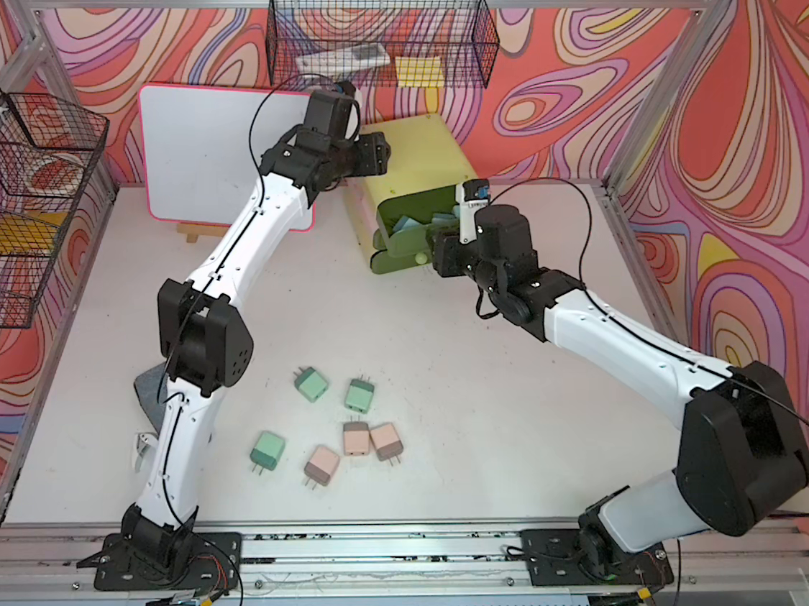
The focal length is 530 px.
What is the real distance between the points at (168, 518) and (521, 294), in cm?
50.5
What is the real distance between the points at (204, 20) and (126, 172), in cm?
44.4
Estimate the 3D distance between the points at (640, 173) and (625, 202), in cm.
9.1
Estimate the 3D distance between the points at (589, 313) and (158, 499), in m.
0.548
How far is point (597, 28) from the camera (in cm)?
98.2
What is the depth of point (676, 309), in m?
1.055
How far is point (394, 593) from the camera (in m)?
0.734
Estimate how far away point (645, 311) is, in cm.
101.8
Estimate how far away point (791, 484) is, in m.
0.450
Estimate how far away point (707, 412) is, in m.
0.438
